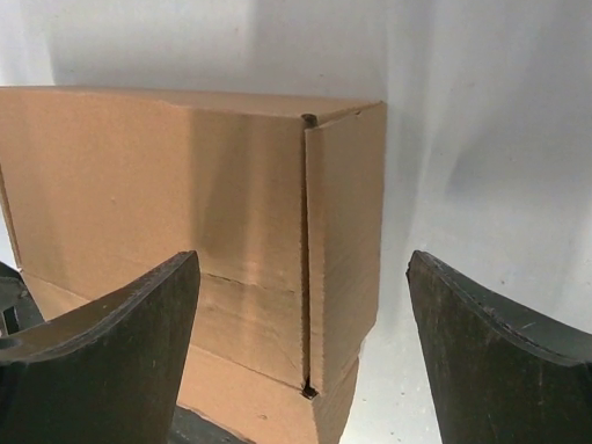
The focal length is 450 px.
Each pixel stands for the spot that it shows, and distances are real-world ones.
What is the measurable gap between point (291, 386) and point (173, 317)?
0.187ft

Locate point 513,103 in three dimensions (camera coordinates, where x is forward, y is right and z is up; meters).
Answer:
(0.141, 0.068, 0.037)

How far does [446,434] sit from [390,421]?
0.103m

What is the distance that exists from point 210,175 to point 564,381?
0.114 meters

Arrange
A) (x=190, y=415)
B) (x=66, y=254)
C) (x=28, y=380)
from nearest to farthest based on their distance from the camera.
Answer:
(x=28, y=380) < (x=66, y=254) < (x=190, y=415)

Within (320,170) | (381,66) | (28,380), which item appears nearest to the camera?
(28,380)

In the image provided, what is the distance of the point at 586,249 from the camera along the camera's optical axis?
144 millimetres

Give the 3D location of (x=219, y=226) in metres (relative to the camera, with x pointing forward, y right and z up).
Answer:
(0.153, -0.026, -0.001)

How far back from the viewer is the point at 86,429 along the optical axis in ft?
0.256

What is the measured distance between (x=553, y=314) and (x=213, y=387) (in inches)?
5.11

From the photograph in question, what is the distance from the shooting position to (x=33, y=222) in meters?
0.221

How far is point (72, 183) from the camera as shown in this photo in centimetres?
19.3

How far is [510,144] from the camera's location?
145 mm

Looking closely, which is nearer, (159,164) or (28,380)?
(28,380)

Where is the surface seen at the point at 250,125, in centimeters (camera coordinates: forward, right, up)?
(13.2, -1.3, 2.8)

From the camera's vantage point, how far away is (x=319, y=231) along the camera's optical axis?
0.134 m

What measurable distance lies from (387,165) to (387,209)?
0.057ft

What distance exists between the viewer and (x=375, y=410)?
0.215m

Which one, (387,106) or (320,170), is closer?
(320,170)

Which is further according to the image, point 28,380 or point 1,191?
point 1,191

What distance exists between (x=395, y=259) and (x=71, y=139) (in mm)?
138

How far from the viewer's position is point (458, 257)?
0.168m

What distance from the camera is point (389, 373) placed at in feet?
0.665
